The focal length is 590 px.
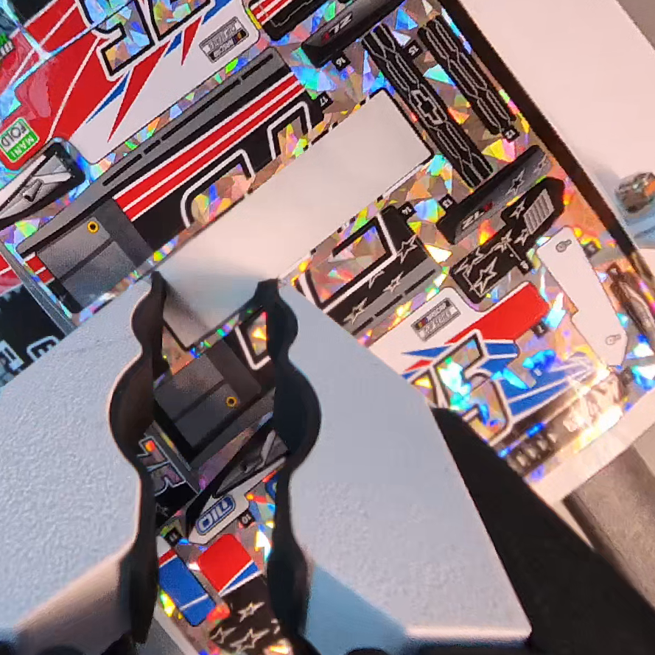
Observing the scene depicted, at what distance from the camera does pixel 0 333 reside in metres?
0.13

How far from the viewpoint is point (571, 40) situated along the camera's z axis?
20.3 cm

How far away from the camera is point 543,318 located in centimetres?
17.7

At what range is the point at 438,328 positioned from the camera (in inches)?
6.61

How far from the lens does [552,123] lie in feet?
0.65

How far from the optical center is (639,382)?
0.612 ft

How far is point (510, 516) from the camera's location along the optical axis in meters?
0.08

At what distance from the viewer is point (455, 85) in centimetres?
17.1
